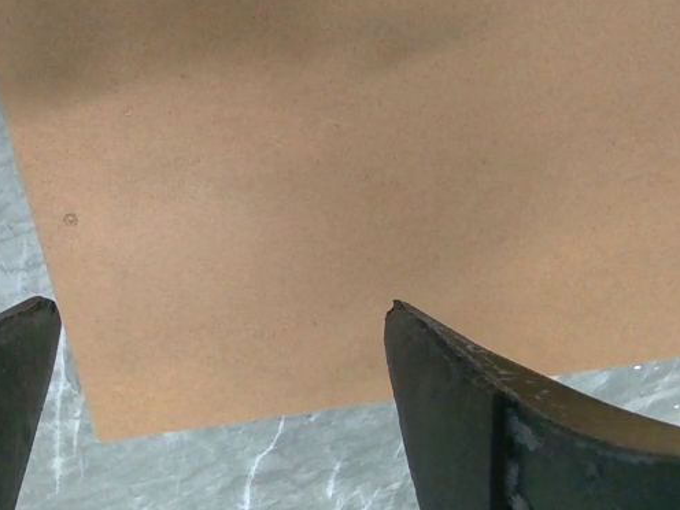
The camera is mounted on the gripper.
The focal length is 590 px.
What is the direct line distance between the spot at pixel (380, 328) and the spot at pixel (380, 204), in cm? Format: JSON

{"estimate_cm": 6.2}

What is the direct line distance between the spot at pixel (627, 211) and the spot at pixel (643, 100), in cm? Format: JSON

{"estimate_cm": 4.8}

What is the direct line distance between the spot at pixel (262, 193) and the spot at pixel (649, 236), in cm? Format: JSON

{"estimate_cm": 17.3}

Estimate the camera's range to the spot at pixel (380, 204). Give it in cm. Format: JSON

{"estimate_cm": 24.1}

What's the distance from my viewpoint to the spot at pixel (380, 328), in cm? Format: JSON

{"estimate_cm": 27.3}

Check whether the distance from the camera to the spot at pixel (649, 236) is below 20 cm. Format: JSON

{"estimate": false}

